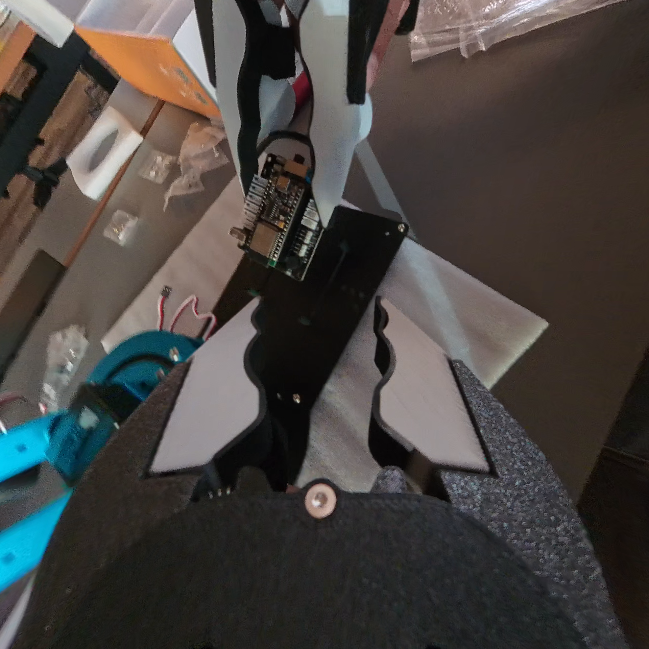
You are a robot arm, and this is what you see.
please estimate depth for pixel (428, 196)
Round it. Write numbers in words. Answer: twenty-one centimetres
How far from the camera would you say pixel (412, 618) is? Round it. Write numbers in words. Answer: four centimetres
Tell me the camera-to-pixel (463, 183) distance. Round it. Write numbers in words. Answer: twenty-one centimetres
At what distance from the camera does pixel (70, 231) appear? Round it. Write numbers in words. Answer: forty-one centimetres
